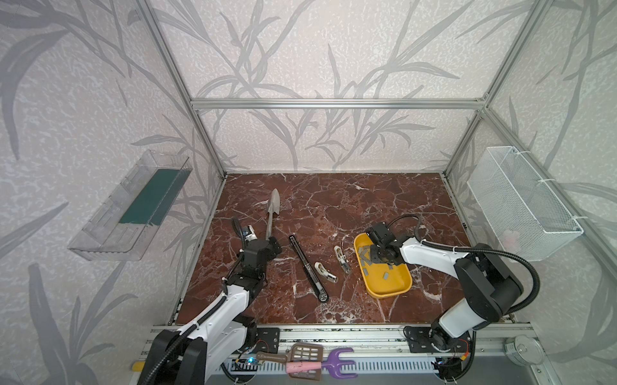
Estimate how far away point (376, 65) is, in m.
0.88
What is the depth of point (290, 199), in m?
1.12
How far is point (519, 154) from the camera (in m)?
0.78
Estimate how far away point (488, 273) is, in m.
0.51
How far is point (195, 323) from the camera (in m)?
0.47
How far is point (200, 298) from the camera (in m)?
0.84
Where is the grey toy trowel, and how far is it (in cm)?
(274, 206), 107.4 cm
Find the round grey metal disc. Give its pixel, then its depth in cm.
(523, 350), 69.1 cm
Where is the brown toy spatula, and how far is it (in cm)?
(298, 352), 74.0 cm
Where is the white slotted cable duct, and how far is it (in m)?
(417, 365), 0.720 m
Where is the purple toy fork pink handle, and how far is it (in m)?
(334, 363), 0.693 m
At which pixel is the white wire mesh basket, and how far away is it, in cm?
(535, 231), 61.9 cm
